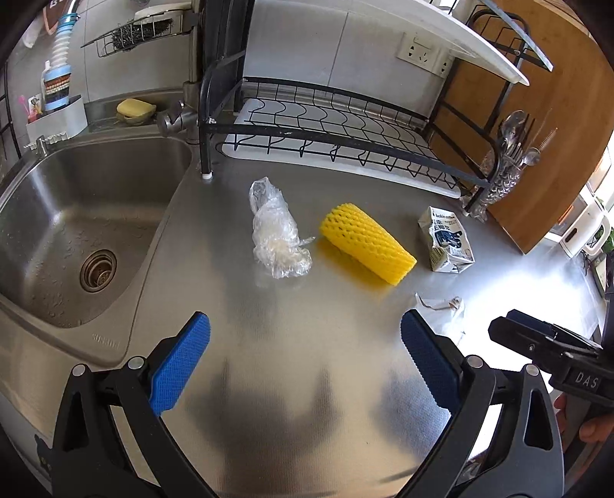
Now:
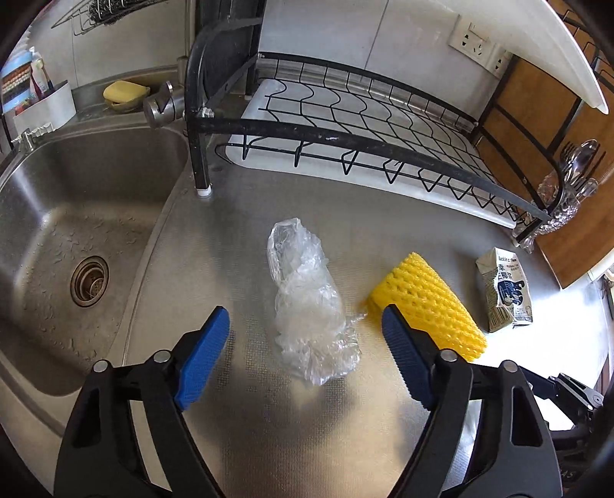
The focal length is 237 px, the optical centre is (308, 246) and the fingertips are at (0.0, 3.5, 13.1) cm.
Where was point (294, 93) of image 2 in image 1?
[271, 108]
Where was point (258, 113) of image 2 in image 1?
[244, 123]
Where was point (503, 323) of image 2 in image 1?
[440, 259]
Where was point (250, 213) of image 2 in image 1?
[239, 190]
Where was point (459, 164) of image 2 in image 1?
[400, 149]
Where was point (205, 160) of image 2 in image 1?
[209, 153]
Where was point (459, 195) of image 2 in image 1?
[392, 169]
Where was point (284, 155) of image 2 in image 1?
[262, 149]
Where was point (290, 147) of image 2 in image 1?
[266, 143]
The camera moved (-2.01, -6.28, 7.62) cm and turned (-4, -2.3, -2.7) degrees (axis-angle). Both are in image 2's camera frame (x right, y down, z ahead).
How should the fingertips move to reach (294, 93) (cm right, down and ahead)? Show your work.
Same point in image 1: (271, 108)
Lens distortion: too large to triangulate
Estimated depth ~ 25.0 cm
Right of the camera ~ -1.7 cm
Down from the camera ~ -19.1 cm
Offset = (right, down, depth) - fingertips = (-1.7, -19.1, 25.0) - (0.0, 3.5, 13.1) = (-1.7, -22.6, 11.9) cm
Between the fingers? no
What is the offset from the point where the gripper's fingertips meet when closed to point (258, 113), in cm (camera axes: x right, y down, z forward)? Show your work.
Same point in image 1: (244, 123)
Lens distortion: too large to triangulate
Estimated depth ~ 20.5 cm
Right of the camera ~ -4.9 cm
Down from the camera ~ -13.3 cm
Offset = (right, down, depth) - fingertips = (-4.9, -13.3, 20.5) - (0.0, 3.5, 13.1) = (-4.9, -16.8, 7.4) cm
Between the fingers? no
